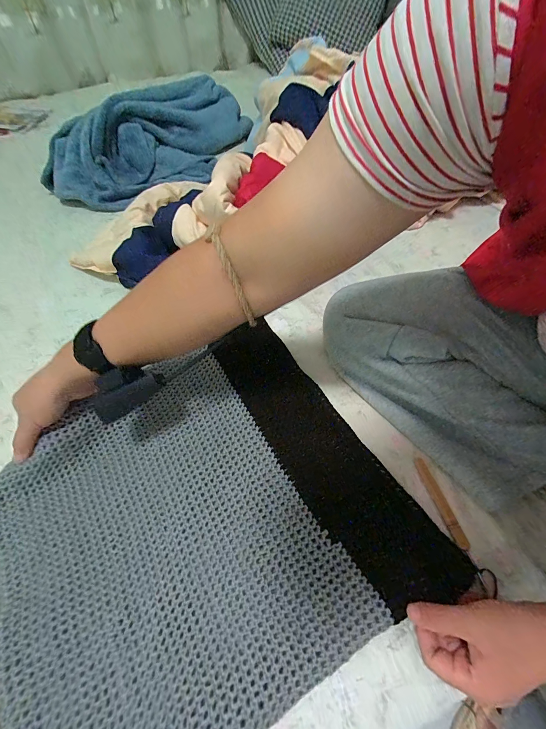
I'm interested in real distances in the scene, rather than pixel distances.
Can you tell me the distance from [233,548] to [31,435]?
0.25 metres

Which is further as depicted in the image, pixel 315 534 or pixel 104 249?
pixel 104 249

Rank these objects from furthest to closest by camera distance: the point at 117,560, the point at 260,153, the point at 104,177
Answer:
the point at 104,177 > the point at 260,153 > the point at 117,560

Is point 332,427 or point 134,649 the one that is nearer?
point 134,649

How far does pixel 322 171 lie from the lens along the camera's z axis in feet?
0.69

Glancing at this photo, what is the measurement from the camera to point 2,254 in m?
0.59

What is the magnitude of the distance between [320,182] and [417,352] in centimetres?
23.0

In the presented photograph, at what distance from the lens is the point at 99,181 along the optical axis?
2.299 ft

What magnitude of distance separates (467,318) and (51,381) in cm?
47.6

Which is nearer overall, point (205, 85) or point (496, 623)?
point (496, 623)

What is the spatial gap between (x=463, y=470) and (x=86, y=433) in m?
0.45

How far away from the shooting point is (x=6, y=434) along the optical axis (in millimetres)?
384

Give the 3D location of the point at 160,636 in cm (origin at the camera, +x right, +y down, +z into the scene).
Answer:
(-10.0, 24.0, 26.8)

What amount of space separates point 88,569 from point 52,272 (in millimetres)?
503

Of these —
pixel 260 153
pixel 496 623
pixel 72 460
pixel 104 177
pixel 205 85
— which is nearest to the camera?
pixel 496 623

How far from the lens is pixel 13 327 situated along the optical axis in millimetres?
484

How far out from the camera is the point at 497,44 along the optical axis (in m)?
0.13

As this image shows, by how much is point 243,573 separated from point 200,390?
8.48 inches

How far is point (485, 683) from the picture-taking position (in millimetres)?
234

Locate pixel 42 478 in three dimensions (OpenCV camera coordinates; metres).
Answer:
(-0.253, 0.125, 0.333)

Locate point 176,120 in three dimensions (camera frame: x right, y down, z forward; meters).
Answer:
(-0.228, -0.576, 0.717)

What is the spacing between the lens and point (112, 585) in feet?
0.96

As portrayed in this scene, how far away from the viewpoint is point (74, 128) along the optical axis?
0.70 metres
